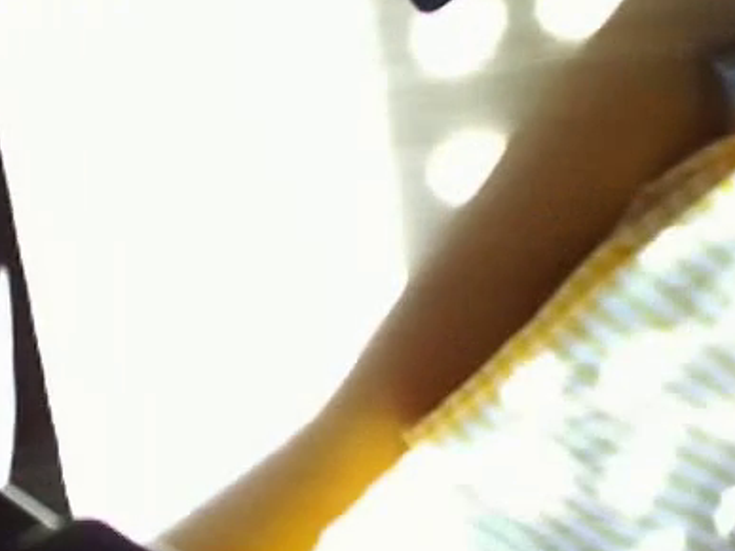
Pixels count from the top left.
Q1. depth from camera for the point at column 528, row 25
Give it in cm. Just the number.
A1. 39.2

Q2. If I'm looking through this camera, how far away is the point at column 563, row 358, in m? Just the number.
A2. 0.401

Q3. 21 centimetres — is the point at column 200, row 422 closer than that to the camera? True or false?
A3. False.

